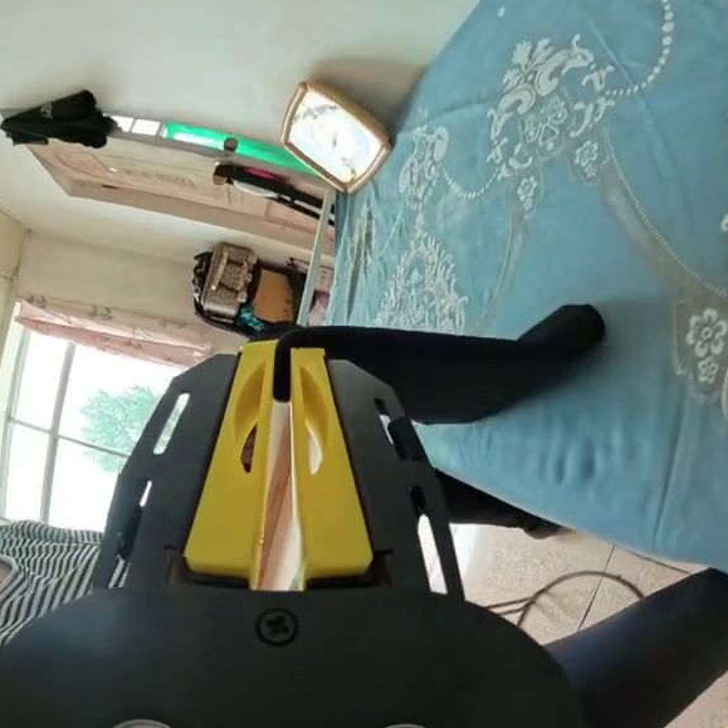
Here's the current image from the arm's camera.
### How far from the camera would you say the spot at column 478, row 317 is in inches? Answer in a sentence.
The distance between the camera and the spot at column 478, row 317 comes out to 24.0 inches.

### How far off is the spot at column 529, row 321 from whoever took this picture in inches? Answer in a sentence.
The spot at column 529, row 321 is at a depth of 19.3 inches.

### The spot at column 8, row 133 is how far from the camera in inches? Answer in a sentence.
From where the picture was taken, the spot at column 8, row 133 is about 38.3 inches away.

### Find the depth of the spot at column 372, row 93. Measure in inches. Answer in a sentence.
Measured from the camera, the spot at column 372, row 93 is 42.8 inches away.

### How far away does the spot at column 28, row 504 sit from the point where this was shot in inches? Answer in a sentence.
Seen from the camera, the spot at column 28, row 504 lies at a depth of 117.1 inches.

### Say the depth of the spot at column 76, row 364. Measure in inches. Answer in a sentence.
The range from the camera to the spot at column 76, row 364 is 127.1 inches.

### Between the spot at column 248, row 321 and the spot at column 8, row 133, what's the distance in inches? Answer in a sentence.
A string stretched from the spot at column 248, row 321 to the spot at column 8, row 133 would measure 93.2 inches.

